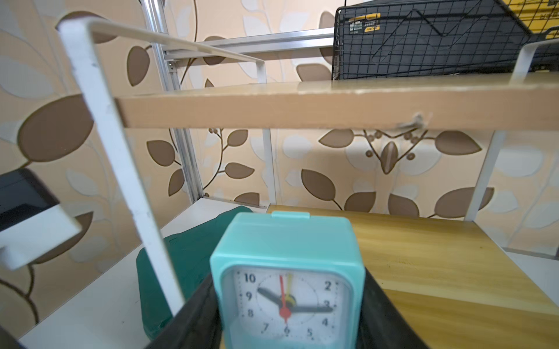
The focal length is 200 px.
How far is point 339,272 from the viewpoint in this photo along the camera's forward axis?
0.212 feet

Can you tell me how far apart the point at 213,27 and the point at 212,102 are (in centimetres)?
54.8

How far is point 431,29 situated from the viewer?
23.9 cm

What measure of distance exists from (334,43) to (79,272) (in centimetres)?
64.4

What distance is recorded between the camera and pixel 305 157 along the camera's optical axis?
0.529 metres

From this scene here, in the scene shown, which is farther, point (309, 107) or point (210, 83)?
point (210, 83)

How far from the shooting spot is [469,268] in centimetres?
20.0

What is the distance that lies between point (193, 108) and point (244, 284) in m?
0.063

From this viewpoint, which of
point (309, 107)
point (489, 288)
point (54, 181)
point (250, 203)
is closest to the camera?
point (309, 107)

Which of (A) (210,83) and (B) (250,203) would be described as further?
(B) (250,203)

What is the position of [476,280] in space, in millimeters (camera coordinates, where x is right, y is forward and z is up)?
(185, 188, -99)

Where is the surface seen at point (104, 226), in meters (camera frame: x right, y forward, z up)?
(-0.421, 0.457, -0.122)

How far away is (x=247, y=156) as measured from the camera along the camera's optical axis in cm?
59.3

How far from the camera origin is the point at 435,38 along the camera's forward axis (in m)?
0.241

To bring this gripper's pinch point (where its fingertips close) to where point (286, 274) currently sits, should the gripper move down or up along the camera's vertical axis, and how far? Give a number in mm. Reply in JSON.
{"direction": "up", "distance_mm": 17}

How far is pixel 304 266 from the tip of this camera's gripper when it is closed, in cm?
3.6

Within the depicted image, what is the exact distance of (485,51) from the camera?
23.2 centimetres

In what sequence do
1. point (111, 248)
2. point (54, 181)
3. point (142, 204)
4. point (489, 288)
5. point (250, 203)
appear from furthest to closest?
1. point (250, 203)
2. point (111, 248)
3. point (54, 181)
4. point (489, 288)
5. point (142, 204)

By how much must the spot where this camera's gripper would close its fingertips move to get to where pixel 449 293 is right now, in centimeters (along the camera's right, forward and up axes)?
(14.9, 8.2, -5.4)

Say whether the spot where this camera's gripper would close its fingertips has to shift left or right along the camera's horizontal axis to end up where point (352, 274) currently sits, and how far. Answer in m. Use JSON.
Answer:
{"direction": "right", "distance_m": 0.022}

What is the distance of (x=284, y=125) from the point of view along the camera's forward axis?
6.7cm

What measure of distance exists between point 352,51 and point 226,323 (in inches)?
12.14

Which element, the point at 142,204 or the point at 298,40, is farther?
the point at 298,40

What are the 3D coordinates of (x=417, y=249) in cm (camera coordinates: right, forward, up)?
(15.2, 22.4, -8.4)

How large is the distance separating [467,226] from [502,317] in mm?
123

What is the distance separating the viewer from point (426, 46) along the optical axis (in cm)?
24.6

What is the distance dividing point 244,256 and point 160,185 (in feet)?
2.047
